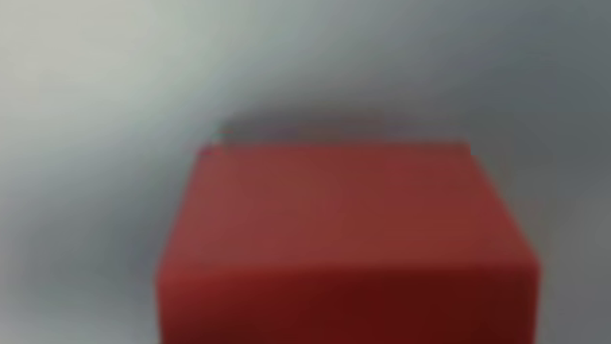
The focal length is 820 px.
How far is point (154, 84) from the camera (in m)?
0.12
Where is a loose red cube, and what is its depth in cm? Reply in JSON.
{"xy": [345, 313], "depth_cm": 9.5}
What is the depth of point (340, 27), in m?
0.12
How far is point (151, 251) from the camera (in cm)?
13.1
